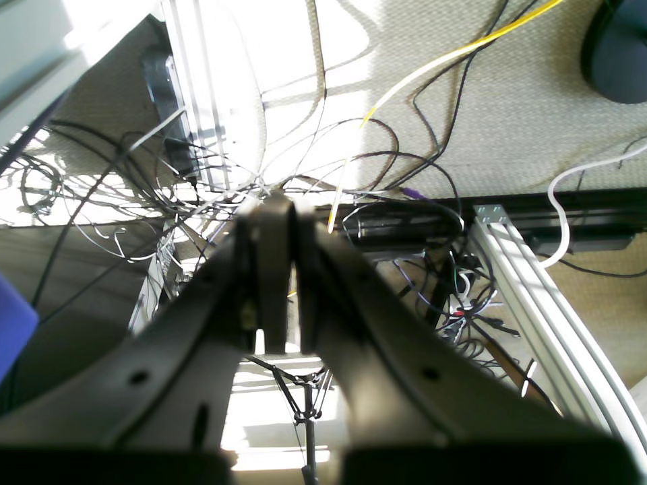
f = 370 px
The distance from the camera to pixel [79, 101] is 62.1 centimetres.
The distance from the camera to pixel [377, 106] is 65.6 centimetres.
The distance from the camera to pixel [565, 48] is 61.9 centimetres.
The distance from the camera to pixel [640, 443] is 46.4 centimetres.
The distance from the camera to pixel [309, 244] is 9.7 centimetres.
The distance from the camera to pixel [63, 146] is 67.5 centimetres.
